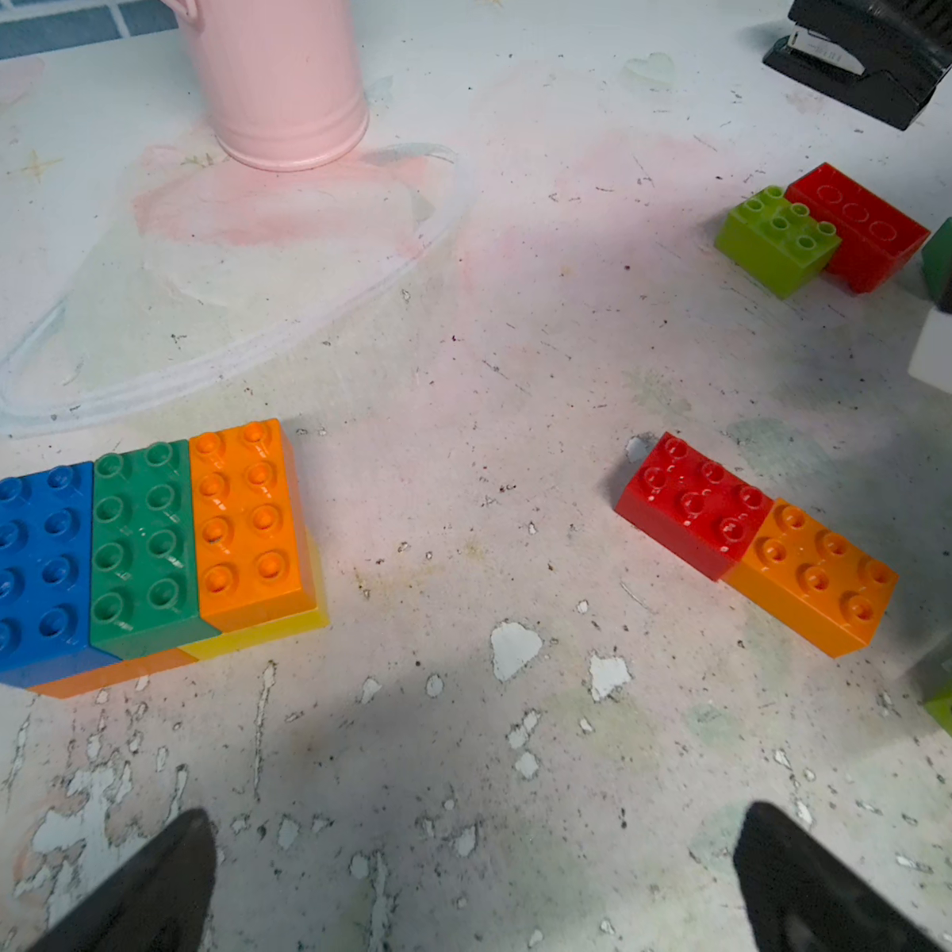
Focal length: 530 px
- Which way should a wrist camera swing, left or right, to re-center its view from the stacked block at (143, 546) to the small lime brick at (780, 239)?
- Right.
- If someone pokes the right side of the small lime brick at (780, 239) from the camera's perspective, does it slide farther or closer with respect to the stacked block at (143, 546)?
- Closer.
